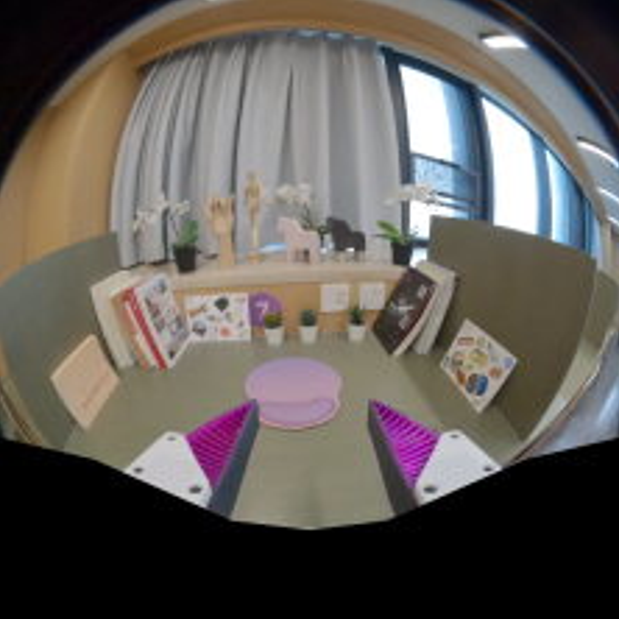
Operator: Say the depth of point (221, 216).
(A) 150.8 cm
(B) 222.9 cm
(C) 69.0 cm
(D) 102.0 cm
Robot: C
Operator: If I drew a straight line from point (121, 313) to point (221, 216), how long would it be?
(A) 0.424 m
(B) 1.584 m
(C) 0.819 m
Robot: A
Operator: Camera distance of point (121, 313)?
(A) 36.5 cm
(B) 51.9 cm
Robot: B
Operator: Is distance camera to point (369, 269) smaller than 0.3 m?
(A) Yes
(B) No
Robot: B
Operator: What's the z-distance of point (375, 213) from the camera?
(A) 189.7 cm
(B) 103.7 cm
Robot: B
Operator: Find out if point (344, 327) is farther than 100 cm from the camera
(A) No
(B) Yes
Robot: A
